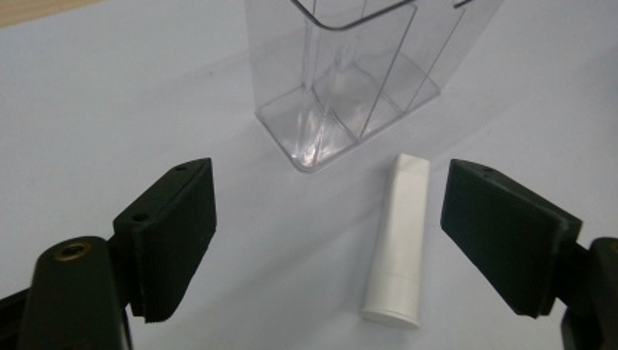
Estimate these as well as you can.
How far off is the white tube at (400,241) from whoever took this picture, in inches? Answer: 6.1 inches from the camera.
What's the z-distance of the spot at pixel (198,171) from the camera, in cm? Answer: The camera is 9.0 centimetres from the spot at pixel (198,171).
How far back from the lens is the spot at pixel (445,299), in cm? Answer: 16.3 centimetres from the camera.
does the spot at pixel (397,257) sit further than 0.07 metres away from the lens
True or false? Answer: True
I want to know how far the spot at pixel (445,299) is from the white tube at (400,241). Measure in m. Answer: Approximately 0.042 metres.
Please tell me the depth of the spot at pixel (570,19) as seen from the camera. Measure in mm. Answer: Its depth is about 286 millimetres.
